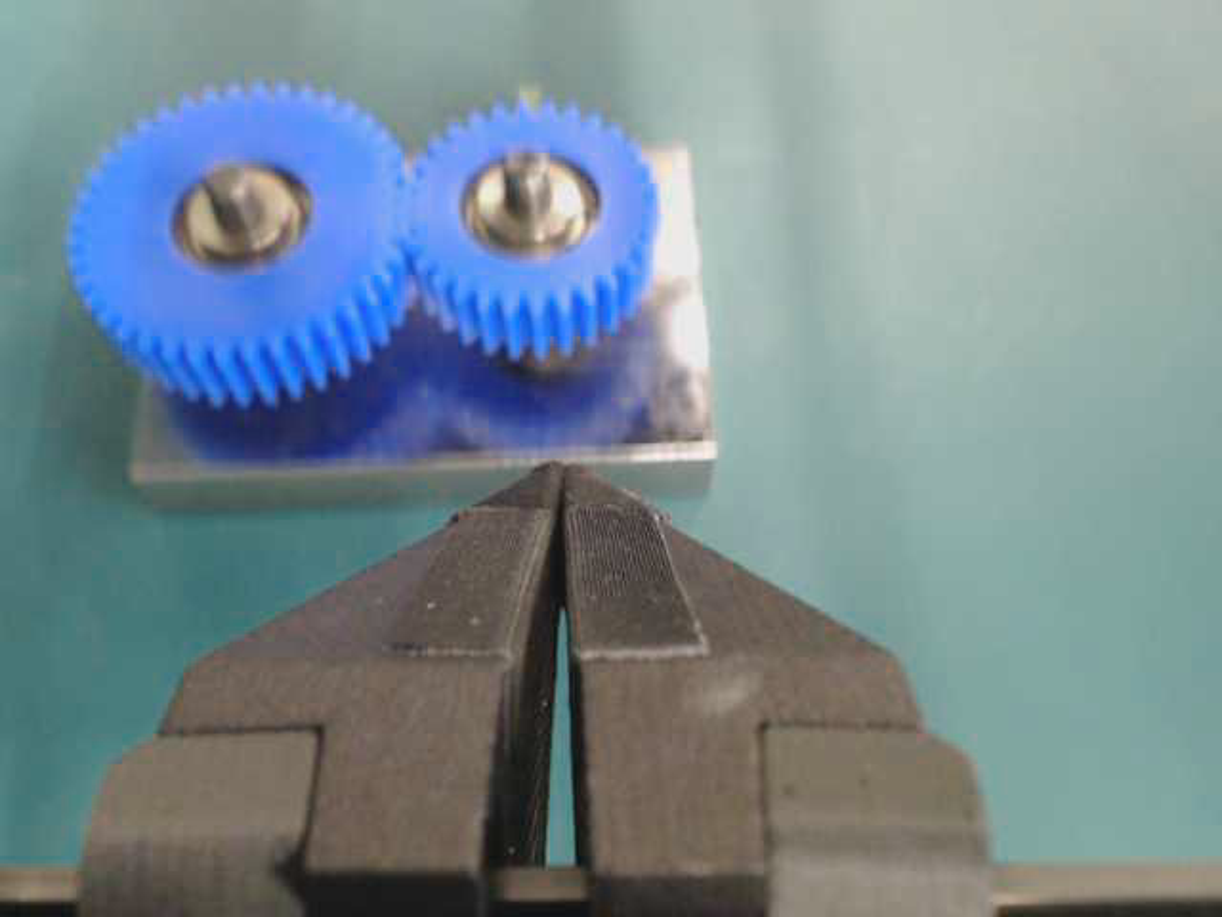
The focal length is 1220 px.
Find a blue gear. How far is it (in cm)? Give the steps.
Position in the image: (226, 335)
Endpoints: (67, 248), (401, 242)
Span in pixels = √((401 - 67)² + (248 - 242)²) = 334 px
Physical span ≈ 8.0 cm
Distance from the camera = focal length · physical span / span in pixels = 1220 · 8.0 / 334 = 29.2 cm
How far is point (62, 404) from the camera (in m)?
0.345
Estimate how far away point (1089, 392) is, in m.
0.337
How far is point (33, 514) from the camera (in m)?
0.329
